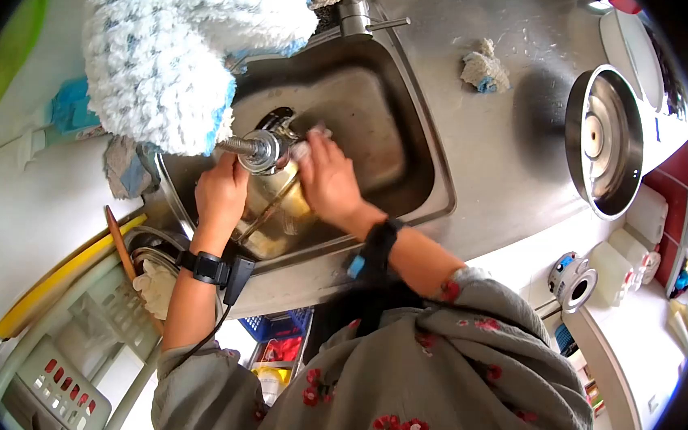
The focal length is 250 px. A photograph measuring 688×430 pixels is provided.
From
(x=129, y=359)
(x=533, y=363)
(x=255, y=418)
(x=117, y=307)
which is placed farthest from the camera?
(x=129, y=359)

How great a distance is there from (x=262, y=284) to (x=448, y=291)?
36.6 cm

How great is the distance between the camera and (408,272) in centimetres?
29.8

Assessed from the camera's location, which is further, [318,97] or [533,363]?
[318,97]

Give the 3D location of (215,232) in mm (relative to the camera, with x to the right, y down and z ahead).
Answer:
(-156, 20, 276)

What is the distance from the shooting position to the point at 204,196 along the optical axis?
0.281 metres

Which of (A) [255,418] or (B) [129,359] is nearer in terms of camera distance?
(A) [255,418]

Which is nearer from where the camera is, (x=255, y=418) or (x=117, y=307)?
(x=255, y=418)

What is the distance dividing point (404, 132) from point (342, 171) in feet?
0.717

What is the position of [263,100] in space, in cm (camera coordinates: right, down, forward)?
(-18.3, -27.1, 52.0)

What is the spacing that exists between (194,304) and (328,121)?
465 mm

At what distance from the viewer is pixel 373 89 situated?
18.81 inches

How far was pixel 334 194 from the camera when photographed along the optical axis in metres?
0.332

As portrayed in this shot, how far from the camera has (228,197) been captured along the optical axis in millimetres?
286

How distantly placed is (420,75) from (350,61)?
0.212 metres

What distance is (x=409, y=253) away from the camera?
0.293 metres

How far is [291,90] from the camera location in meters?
0.509

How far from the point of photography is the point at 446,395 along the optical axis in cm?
14.7

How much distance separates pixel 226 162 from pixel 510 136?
1.416ft

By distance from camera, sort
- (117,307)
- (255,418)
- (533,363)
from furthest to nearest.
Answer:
1. (117,307)
2. (255,418)
3. (533,363)

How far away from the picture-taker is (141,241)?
414 mm

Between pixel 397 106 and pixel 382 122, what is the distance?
49 millimetres

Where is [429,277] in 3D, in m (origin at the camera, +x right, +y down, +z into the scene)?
(0.105, 0.075, 0.284)
